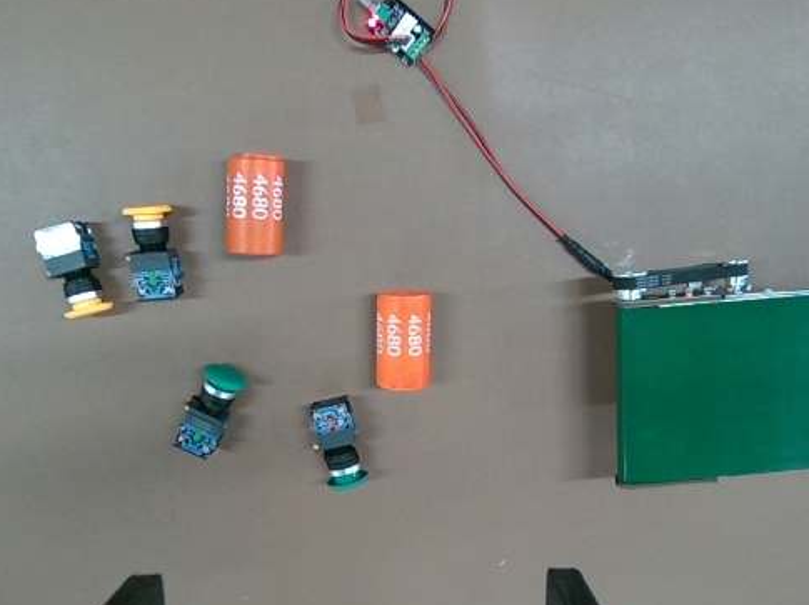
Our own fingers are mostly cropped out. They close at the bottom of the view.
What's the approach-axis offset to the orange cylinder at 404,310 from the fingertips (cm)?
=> around 37.1 cm
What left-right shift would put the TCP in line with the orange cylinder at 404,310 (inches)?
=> 0.5 in right
